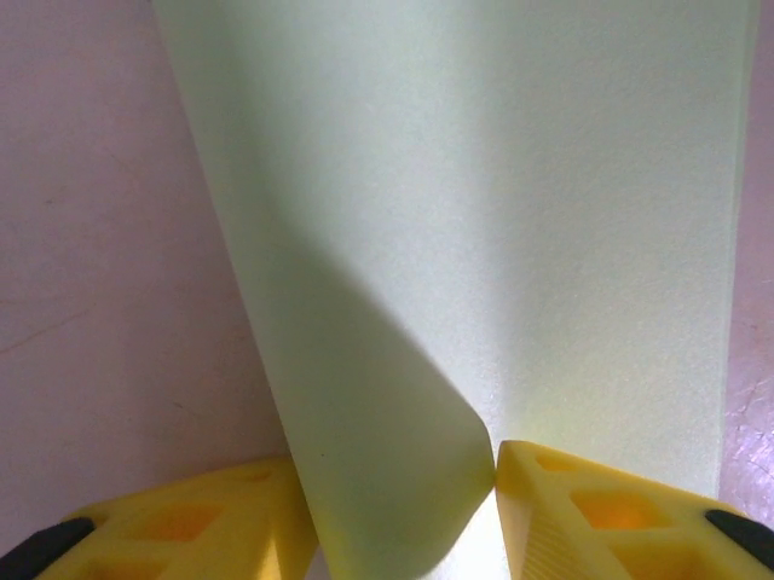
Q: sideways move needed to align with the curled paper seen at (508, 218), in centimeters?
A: right 1.8
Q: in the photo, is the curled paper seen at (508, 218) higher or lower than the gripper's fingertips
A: higher
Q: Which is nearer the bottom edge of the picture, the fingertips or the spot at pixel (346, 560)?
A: the spot at pixel (346, 560)
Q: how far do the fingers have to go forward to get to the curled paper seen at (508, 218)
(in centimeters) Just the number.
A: 0.5
